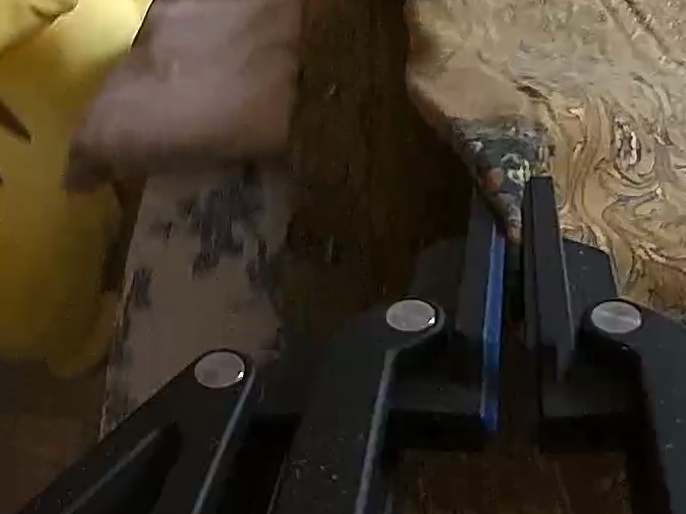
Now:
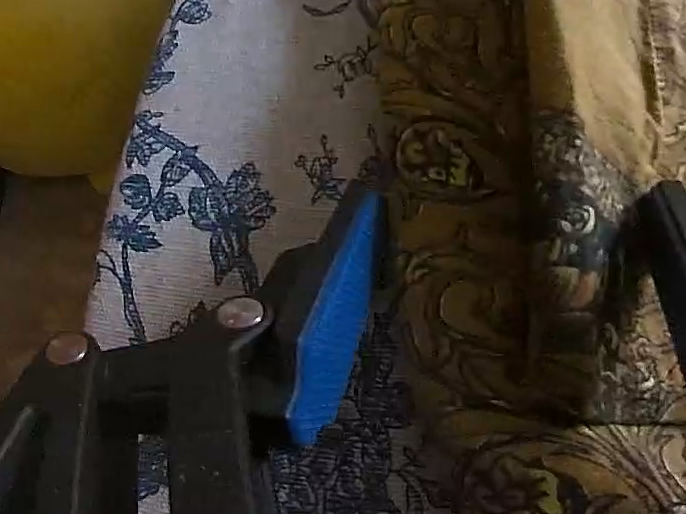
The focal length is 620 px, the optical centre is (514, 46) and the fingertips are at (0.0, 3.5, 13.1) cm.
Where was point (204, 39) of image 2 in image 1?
[151, 321]
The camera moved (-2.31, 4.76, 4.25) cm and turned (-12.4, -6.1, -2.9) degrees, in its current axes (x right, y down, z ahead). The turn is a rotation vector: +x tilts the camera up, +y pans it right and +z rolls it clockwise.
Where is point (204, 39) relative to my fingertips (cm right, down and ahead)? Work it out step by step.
Same point in image 1: (151, 321)
Lens distortion: too large to triangulate
Depth by eye ≈ 14.1 cm
Right of the camera ≈ -7.7 cm
Down from the camera ≈ -0.2 cm
From the fingertips = (right, down, depth) − fingertips = (-7.7, -0.2, 14.1) − (0.0, 3.5, 13.1) = (-7.7, -3.7, 1.0) cm
Between the fingers? no
